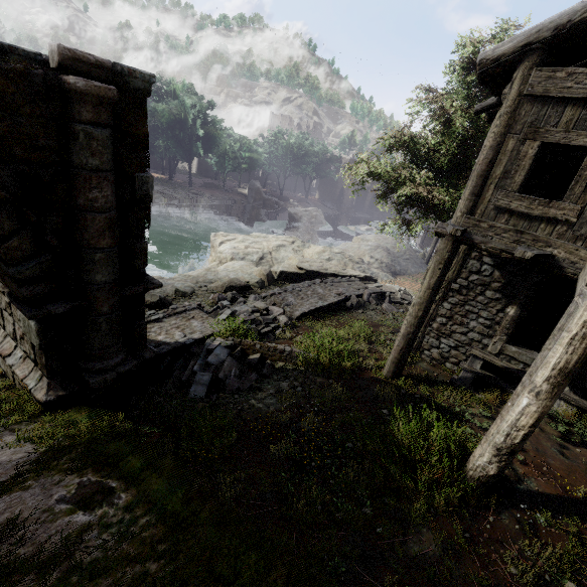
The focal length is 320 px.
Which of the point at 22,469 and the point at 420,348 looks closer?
the point at 22,469

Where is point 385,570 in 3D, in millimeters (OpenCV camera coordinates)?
(1116, 3361, 3955)

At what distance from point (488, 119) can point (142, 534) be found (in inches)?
417

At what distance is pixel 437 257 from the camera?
7167 millimetres

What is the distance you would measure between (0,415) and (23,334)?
1.45 metres

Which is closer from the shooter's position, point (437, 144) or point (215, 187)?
point (437, 144)

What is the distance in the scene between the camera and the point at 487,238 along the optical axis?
21.1ft

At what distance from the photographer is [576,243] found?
5612mm

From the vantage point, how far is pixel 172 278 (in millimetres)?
14952

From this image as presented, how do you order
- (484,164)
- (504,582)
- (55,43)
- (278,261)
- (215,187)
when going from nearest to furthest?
(504,582)
(55,43)
(484,164)
(278,261)
(215,187)

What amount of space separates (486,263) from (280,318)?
22.3ft

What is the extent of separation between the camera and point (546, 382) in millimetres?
4126

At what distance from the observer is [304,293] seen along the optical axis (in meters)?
14.3

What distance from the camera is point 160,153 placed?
48.6 meters

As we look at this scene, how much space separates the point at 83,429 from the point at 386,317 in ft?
37.0

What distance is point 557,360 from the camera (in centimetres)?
401

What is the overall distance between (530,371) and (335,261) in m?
16.8

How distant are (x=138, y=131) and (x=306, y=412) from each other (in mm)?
6171

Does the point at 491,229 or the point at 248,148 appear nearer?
the point at 491,229

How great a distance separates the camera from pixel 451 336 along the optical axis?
30.8 ft

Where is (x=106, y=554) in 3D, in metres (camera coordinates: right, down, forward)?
(-2.06, 2.87, 3.64)

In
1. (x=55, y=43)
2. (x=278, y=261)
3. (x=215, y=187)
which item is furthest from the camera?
(x=215, y=187)

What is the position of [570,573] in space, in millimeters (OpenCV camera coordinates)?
(3493, 3526, 4055)
